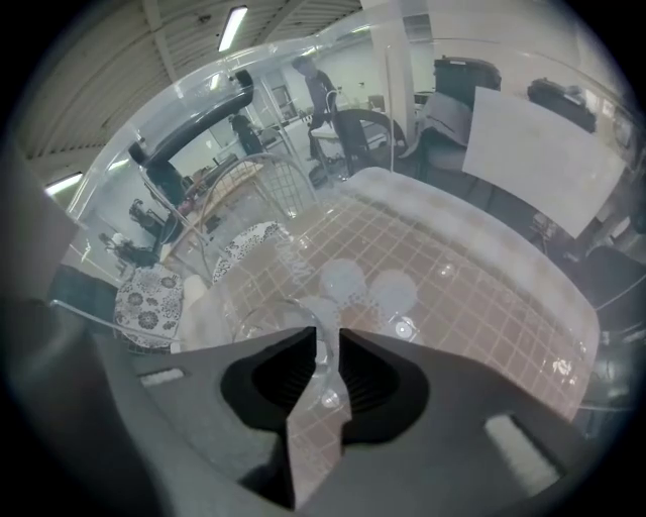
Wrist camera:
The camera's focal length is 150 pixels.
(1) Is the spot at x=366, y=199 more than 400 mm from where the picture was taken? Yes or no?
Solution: no
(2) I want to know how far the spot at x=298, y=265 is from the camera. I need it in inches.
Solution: 10.0 in
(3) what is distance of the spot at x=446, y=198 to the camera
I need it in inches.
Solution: 9.3 in
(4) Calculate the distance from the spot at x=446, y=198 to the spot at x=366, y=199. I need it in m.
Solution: 0.158 m
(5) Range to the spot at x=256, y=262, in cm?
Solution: 28.9 cm
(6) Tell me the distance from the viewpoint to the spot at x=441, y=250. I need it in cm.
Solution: 19.3 cm
